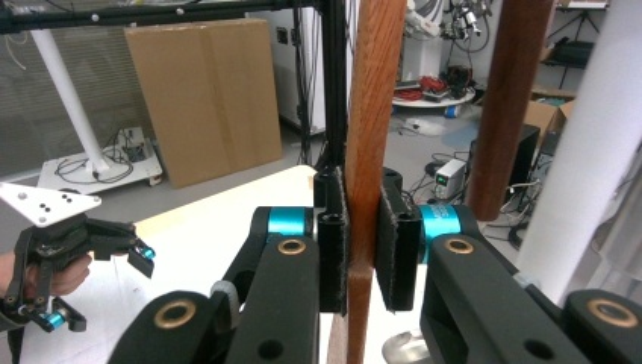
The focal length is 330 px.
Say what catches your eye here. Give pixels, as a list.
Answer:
- wooden handle (370, 152)
- white post (586, 152)

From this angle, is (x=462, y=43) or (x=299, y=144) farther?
(x=462, y=43)

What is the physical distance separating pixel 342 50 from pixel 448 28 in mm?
1910

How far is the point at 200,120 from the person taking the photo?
1.93 meters

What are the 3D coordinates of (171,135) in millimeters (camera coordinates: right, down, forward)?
(-858, -265, 1885)

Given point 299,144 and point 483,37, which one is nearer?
point 299,144

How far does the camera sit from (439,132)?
263.2cm

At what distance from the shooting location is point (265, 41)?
1932mm

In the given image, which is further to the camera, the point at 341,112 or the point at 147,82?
the point at 147,82

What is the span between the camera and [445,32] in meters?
2.79

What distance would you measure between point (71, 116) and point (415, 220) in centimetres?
234.8

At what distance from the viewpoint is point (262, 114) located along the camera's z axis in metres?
2.11

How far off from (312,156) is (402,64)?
152.6 cm

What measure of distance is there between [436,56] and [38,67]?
9.906ft

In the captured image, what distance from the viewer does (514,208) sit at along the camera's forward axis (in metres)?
1.68

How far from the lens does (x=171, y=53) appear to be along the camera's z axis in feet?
5.61

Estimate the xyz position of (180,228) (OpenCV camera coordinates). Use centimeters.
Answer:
(-28.2, 9.3, 66.1)

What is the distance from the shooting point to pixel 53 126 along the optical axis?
86.05 inches
